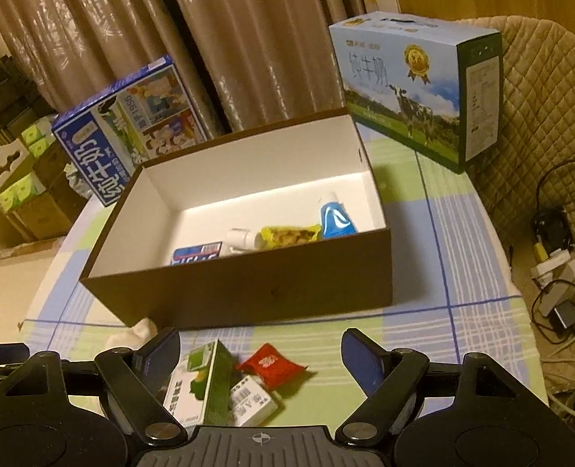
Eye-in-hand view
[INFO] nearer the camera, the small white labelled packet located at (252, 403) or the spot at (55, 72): small white labelled packet located at (252, 403)
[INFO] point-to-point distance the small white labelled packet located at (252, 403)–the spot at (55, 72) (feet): 7
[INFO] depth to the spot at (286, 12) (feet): 4
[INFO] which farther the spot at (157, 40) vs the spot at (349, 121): spot at (157, 40)
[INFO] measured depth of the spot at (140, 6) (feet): 4
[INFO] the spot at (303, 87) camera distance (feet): 5
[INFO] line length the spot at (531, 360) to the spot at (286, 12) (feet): 5
